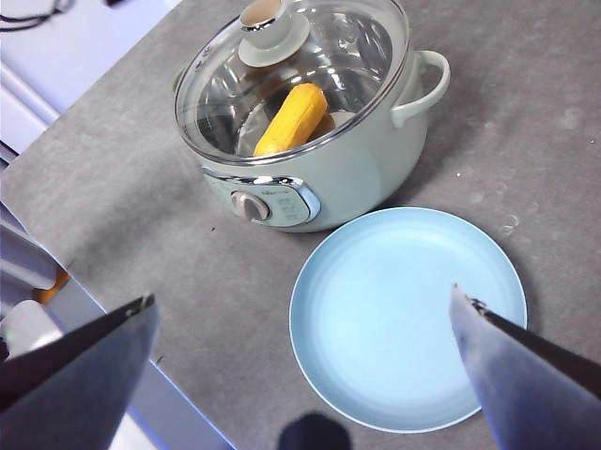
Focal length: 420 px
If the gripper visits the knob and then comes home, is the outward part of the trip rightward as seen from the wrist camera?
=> no
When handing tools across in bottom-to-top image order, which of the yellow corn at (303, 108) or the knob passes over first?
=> the knob
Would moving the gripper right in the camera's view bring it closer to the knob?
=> no
